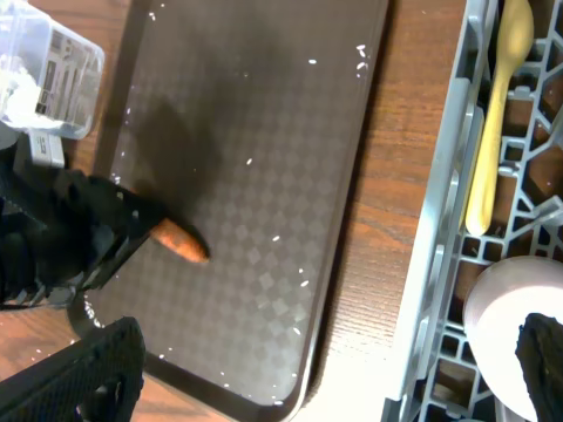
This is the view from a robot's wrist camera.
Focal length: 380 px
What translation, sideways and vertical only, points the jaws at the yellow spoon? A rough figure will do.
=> 12 cm right, then 8 cm up
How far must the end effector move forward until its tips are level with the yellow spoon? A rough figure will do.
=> 18 cm
